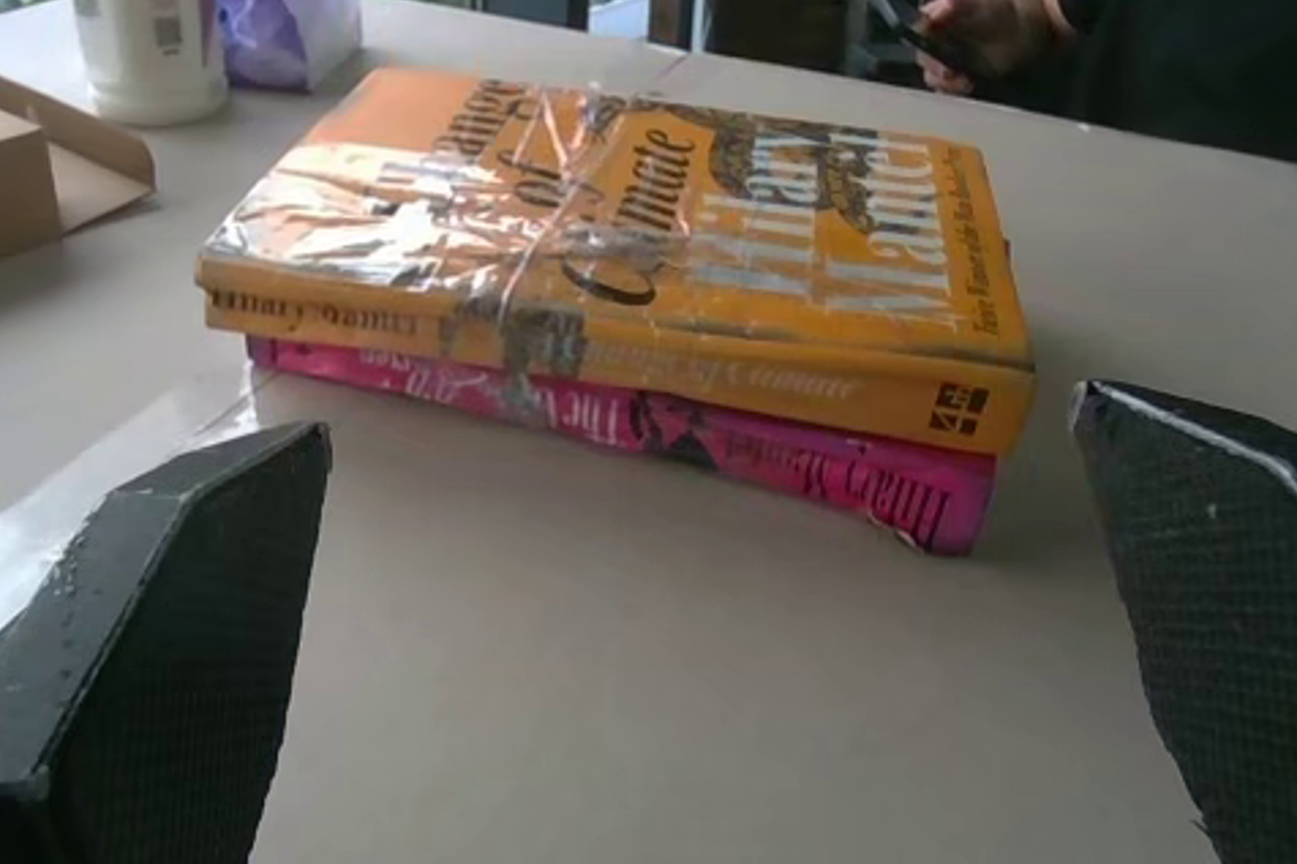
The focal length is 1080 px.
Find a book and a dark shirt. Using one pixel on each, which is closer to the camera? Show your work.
Book: pixel (802, 271), depth ≈ 31.0 cm
Dark shirt: pixel (1287, 17), depth ≈ 81.6 cm
Comparison: 31.0 < 81.6
Answer: book
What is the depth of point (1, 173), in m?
0.406
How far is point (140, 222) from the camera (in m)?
0.452
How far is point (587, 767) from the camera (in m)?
0.230
